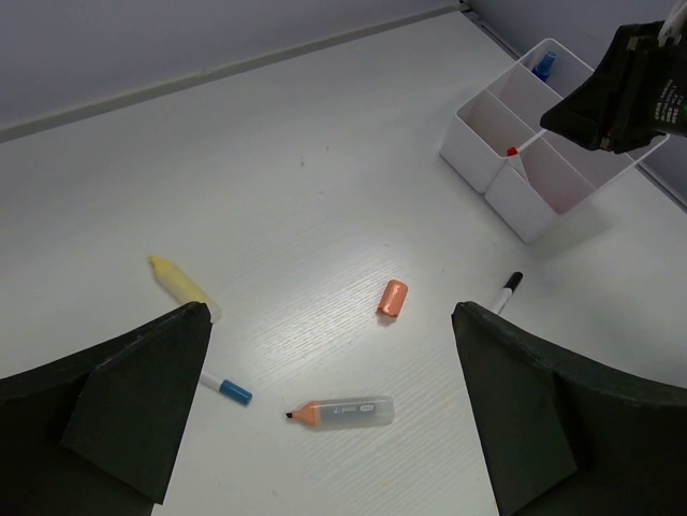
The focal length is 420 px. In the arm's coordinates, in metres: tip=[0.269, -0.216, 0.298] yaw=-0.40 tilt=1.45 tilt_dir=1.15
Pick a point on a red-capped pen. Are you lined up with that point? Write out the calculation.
Red-capped pen: pixel (514, 149)
Where the gripper would land if lowered vertically: (300, 442)
Offset right in the image ≈ 0.232 m
Offset up in the image ≈ 0.308 m
Image right, in the arm's axes = (cos(yaw), sin(yaw)) = (cos(-0.40), sin(-0.40)) = (0.921, -0.389)
Image up, in the arm's axes = (-sin(yaw), cos(yaw)) = (0.389, 0.921)
Move = offset right * image right + offset up * image up = 0.232 * (0.921, -0.389) + 0.308 * (0.389, 0.921) = (0.333, 0.193) m
New position = tip + move = (0.269, -0.216) + (0.333, 0.193) = (0.602, -0.023) m
Distance to move = sqrt(0.333^2 + 0.193^2) = 0.385 m
Lined up (within 0.02 m)? 0.385 >= 0.02, so no
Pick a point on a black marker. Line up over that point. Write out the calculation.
Black marker: pixel (507, 288)
Where the gripper would land if lowered vertically: (300, 442)
Offset right in the image ≈ 0.234 m
Offset up in the image ≈ 0.170 m
Image right, in the arm's axes = (cos(yaw), sin(yaw)) = (cos(-0.40), sin(-0.40)) = (0.921, -0.389)
Image up, in the arm's axes = (-sin(yaw), cos(yaw)) = (0.389, 0.921)
Move = offset right * image right + offset up * image up = 0.234 * (0.921, -0.389) + 0.170 * (0.389, 0.921) = (0.282, 0.066) m
New position = tip + move = (0.269, -0.216) + (0.282, 0.066) = (0.551, -0.150) m
Distance to move = sqrt(0.282^2 + 0.066^2) = 0.290 m
Already lined up (within 0.02 m)? 0.290 >= 0.02, so no
